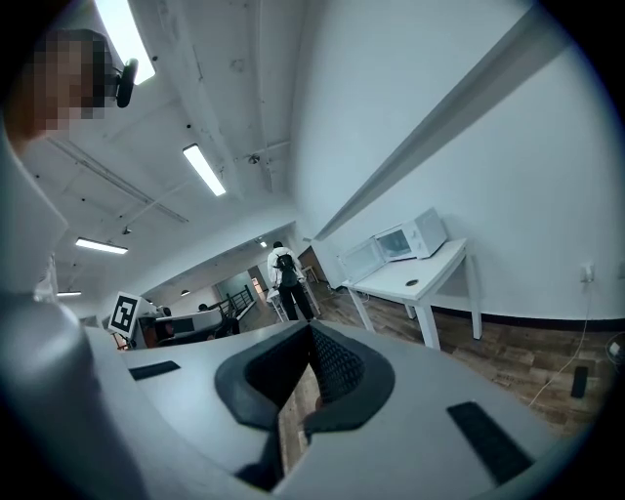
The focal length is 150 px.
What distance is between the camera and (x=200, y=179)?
2320 mm

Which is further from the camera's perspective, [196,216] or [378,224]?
[196,216]

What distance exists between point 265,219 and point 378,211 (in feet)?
9.951

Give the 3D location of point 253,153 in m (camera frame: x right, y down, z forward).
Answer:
(-1.032, -1.652, 2.176)

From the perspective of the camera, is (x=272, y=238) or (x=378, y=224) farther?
(x=272, y=238)

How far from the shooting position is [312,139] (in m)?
1.697

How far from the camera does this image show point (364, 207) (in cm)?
169.5

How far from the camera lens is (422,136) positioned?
0.714 m

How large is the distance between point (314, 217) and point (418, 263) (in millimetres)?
2358

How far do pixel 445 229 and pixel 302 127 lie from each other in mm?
2151

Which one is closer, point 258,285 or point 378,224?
point 378,224

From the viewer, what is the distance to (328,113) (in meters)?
1.187

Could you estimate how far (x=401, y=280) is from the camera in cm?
73.0

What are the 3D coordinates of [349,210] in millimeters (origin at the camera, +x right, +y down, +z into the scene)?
(512, -564, 2046)

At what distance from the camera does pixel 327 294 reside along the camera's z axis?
369.7cm

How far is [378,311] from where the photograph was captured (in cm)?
189.7

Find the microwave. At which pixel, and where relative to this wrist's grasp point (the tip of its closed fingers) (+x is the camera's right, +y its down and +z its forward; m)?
(417,236), offset (0.634, -0.131, 0.674)

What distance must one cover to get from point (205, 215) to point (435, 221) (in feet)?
15.023
